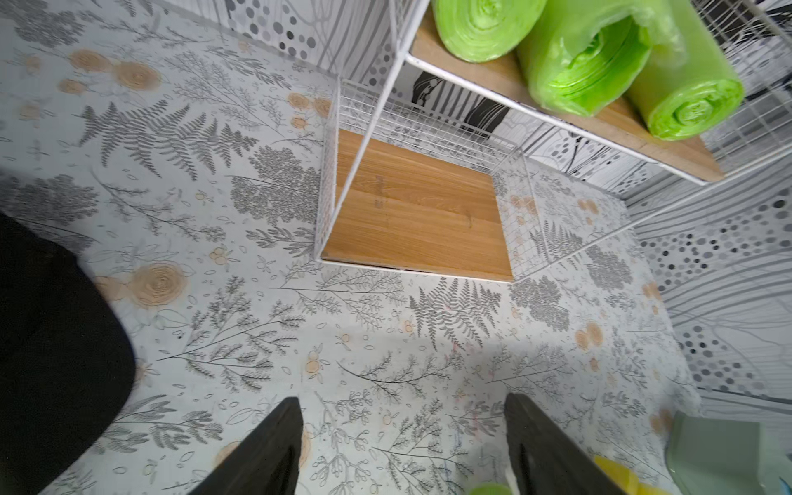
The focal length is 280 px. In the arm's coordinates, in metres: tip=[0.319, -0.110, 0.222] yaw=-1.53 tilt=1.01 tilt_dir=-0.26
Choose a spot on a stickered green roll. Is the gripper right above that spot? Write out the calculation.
Stickered green roll: at (482, 28)
Where the gripper would land: (306, 404)
Error right in the image ~ 0.016 m
Error up in the image ~ 0.138 m
Image right, in the arm's axes = (cos(yaw), sin(yaw)) = (cos(-1.53), sin(-1.53)) = (0.041, -0.999)
Image up, in the arm's axes = (-sin(yaw), cos(yaw)) = (0.999, 0.041)
Move = error right * image right + error up * image up = 0.016 * (0.041, -0.999) + 0.138 * (0.999, 0.041) = (0.139, -0.010) m
Goal = tip + move = (0.319, -0.110) + (0.139, -0.010) = (0.458, -0.120) m
Length of the move = sqrt(0.139**2 + (-0.010)**2) = 0.139 m
Lined up (within 0.02 m)? 0.139 >= 0.02, so no
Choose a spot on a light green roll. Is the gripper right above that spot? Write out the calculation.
Light green roll: at (598, 50)
Where the gripper would land: (306, 404)
Error right in the image ~ 0.072 m
Error up in the image ~ 0.140 m
Image right, in the arm's axes = (cos(yaw), sin(yaw)) = (cos(-1.53), sin(-1.53)) = (0.041, -0.999)
Image up, in the arm's axes = (-sin(yaw), cos(yaw)) = (0.999, 0.041)
Move = error right * image right + error up * image up = 0.072 * (0.041, -0.999) + 0.140 * (0.999, 0.041) = (0.143, -0.066) m
Goal = tip + move = (0.319, -0.110) + (0.143, -0.066) = (0.462, -0.176) m
Length of the move = sqrt(0.143**2 + (-0.066)**2) = 0.157 m
Lined up (within 0.02 m)? 0.157 >= 0.02, so no
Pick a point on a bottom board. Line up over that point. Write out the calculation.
Bottom board: at (419, 219)
Where the gripper would land: (306, 404)
Error right in the image ~ 0.118 m
Error up in the image ~ 0.215 m
Image right, in the arm's axes = (cos(yaw), sin(yaw)) = (cos(-1.53), sin(-1.53)) = (0.041, -0.999)
Image up, in the arm's axes = (-sin(yaw), cos(yaw)) = (0.999, 0.041)
Move = error right * image right + error up * image up = 0.118 * (0.041, -0.999) + 0.215 * (0.999, 0.041) = (0.220, -0.109) m
Goal = tip + move = (0.319, -0.110) + (0.220, -0.109) = (0.539, -0.219) m
Length of the move = sqrt(0.220**2 + (-0.109)**2) = 0.246 m
Lined up already (within 0.02 m)? 0.246 >= 0.02, so no
